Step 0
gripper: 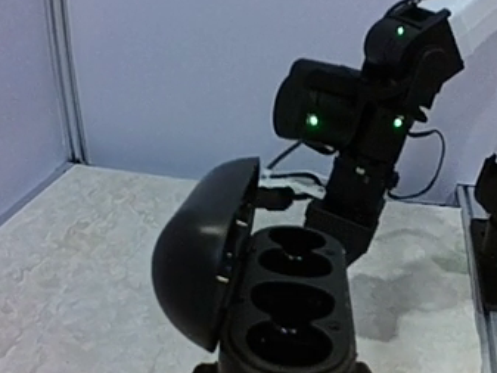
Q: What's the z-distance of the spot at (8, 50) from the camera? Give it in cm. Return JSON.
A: {"answer_cm": 76.3}
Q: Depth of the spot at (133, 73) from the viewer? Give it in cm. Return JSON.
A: {"answer_cm": 88.2}
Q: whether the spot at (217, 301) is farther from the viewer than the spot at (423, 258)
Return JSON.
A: {"answer": false}
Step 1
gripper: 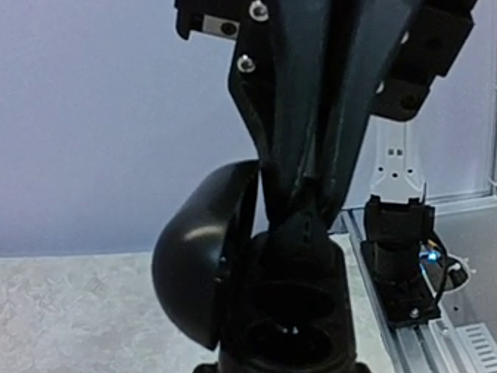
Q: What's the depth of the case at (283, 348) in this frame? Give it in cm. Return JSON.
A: {"answer_cm": 8.5}
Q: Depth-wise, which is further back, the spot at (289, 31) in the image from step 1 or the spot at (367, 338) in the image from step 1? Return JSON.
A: {"answer": "spot at (367, 338) in the image from step 1"}
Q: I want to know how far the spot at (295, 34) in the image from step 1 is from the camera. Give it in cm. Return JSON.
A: {"answer_cm": 11.4}
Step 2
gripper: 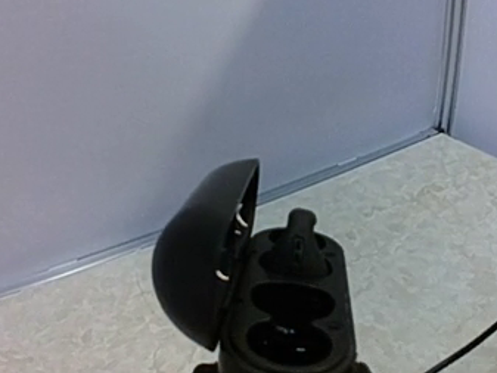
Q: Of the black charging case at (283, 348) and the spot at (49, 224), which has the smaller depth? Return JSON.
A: {"answer": "black charging case at (283, 348)"}
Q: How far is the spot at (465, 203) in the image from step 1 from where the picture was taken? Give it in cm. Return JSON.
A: {"answer_cm": 83.2}
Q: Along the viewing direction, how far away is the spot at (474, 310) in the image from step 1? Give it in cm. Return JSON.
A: {"answer_cm": 58.9}
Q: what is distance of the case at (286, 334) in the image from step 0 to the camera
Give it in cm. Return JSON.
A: {"answer_cm": 8.7}
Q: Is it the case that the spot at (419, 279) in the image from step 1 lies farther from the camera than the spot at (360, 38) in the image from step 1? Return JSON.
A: {"answer": true}
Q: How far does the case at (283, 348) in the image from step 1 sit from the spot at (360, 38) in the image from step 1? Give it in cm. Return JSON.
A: {"answer_cm": 7.4}
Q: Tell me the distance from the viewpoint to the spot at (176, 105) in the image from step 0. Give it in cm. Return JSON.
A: {"answer_cm": 88.8}
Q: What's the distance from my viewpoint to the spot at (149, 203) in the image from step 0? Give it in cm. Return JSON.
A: {"answer_cm": 80.7}
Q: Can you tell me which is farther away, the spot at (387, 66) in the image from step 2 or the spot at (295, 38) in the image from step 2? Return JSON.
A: {"answer": "spot at (387, 66) in the image from step 2"}
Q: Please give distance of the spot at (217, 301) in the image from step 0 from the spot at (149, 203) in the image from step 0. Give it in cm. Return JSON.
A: {"answer_cm": 74.6}
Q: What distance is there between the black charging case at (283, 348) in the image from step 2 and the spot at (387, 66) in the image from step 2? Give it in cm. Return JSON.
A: {"answer_cm": 85.7}
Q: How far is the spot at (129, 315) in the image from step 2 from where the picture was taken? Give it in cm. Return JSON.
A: {"answer_cm": 58.7}
